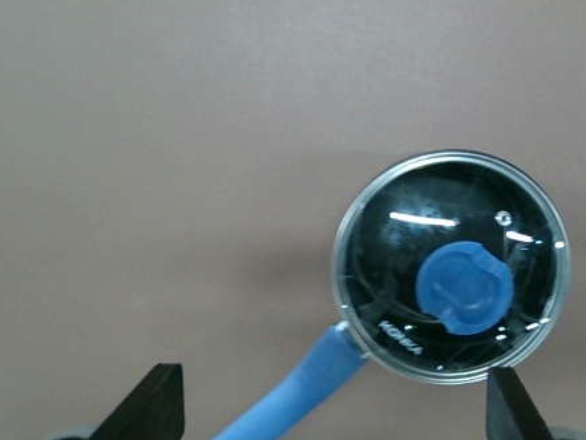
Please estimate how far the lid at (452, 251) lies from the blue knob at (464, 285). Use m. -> Approx. 0.025m.
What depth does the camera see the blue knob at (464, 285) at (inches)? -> Approx. 13.0in.
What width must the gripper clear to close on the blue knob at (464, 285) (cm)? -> Approx. 6.3cm.
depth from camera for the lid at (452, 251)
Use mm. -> Approx. 323mm.
